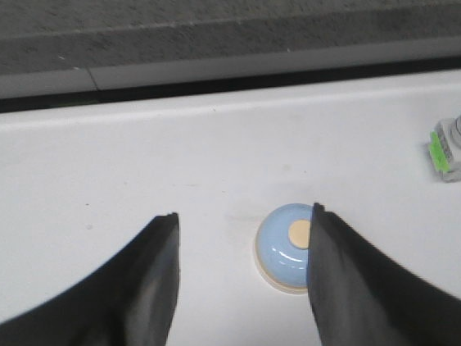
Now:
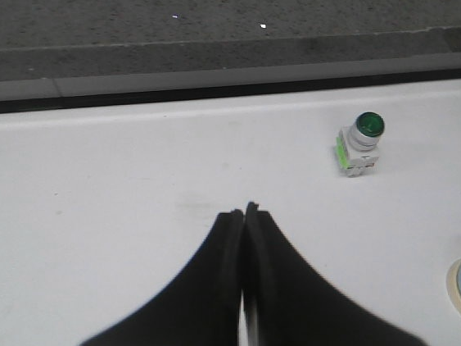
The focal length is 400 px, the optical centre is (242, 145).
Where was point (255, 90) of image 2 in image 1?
[323, 77]
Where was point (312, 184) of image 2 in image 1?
[399, 192]
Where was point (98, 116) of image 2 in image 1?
[142, 110]
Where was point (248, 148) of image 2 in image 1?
[317, 148]
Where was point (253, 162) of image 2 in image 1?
[324, 165]
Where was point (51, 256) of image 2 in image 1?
hidden
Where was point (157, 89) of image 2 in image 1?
[208, 78]
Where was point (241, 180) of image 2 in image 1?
[310, 188]
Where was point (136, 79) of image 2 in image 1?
[184, 67]
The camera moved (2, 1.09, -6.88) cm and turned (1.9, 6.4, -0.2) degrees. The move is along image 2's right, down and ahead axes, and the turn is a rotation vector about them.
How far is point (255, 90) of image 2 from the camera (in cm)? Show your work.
Match in image 1: (323, 77)
Lens distortion: small
With the camera's turn undone = (323, 77) rotated by (-1.9, -6.4, 0.2) degrees = (277, 92)
Parallax in x = 277 − 255 = 22 px
Pixels from centre = 277 − 242 = 35 px
Depth = (focal length × move right − pixels from centre × move ahead) / parallax = (400 × 2 − 35 × (-6.88)) / 22 = (800 − (-240.8)) / 22 = 1040.8 / 22 = 47.3 cm
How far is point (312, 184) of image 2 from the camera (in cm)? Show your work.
Match in image 1: (399, 192)
Lens distortion: small
With the camera's turn undone = (399, 192) rotated by (-1.9, -6.4, 0.2) degrees = (350, 204)
Parallax in x = 350 − 312 = 38 px
Pixels from centre = 350 − 242 = 108 px
Depth = (focal length × move right − pixels from centre × move ahead) / parallax = (400 × 2 − 108 × (-6.88)) / 38 = (800 − (-743.04)) / 38 = 1543.04 / 38 = 40.6 cm
